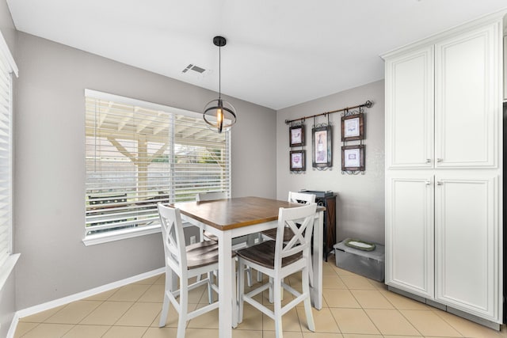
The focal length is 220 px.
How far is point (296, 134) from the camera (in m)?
3.787
